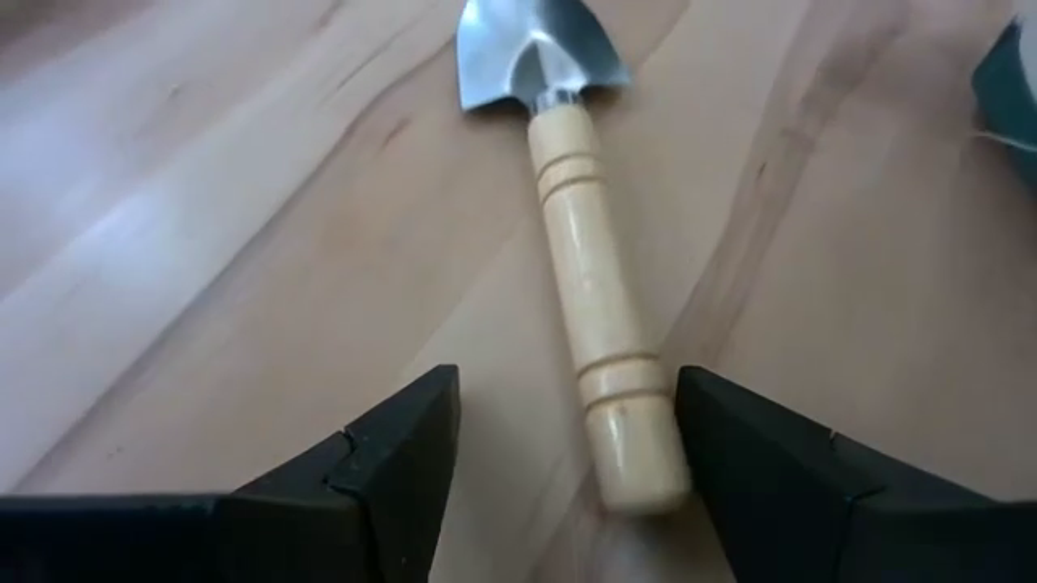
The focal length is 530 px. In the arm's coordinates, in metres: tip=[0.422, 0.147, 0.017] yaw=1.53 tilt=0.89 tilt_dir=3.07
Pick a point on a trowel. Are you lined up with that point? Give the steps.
Trowel: pixel (584, 276)
Where the gripper would land if it went straight down: (570, 393)
Offset right in the picture ~ 0.003 m
Offset up in the picture ~ 0.025 m
Picture right, in the arm's axes = (cos(yaw), sin(yaw)) = (cos(1.53), sin(1.53)) = (0.041, 0.999)
Picture up, in the arm's axes = (-sin(yaw), cos(yaw)) = (-0.999, 0.041)
Move = offset right * picture right + offset up * picture up = 0.003 * (0.041, 0.999) + 0.025 * (-0.999, 0.041) = (-0.025, 0.004) m
Target = tip + move = (0.422, 0.147) + (-0.025, 0.004) = (0.397, 0.151) m
Length of the move = sqrt((-0.025)**2 + 0.004**2) = 0.025 m
Lined up (within 0.02 m)? 0.025 >= 0.02, so no
